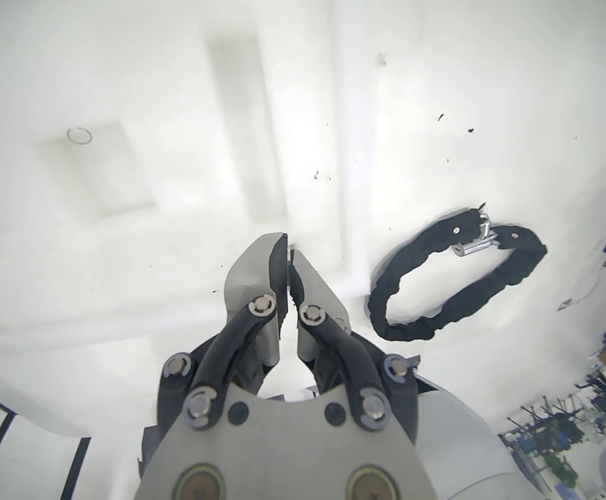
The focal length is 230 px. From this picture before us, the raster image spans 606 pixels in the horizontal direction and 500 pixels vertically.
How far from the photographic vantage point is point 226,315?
0.813 feet

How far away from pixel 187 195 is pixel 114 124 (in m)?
0.062

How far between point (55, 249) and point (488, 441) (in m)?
0.695

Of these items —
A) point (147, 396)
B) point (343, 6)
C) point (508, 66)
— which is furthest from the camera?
point (147, 396)

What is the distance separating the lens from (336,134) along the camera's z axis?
0.170 m

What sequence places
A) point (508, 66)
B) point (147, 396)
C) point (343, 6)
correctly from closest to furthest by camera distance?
point (343, 6)
point (508, 66)
point (147, 396)

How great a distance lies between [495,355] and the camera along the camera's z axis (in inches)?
78.23

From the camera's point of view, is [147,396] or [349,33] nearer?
[349,33]

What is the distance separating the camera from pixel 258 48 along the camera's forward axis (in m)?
0.134

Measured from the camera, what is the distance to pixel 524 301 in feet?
1.206

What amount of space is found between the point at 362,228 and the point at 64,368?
1.222 ft

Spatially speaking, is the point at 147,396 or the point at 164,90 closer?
the point at 164,90

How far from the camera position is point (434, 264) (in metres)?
0.269

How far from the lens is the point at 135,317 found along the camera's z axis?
22.6cm

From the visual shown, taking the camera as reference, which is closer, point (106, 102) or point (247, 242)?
point (106, 102)

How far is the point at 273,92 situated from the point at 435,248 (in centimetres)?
21.1

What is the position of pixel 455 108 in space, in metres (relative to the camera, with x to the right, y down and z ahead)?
(0.134, -0.118, 0.174)

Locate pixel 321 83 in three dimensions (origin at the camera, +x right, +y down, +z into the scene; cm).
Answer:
(2.2, -11.6, 15.0)

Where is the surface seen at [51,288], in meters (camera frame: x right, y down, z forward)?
(-0.214, 0.031, 0.189)

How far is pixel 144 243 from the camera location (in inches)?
7.36

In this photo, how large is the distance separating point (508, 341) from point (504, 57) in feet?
8.715

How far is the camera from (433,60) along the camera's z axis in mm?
153

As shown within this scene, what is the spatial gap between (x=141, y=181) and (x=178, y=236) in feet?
0.163
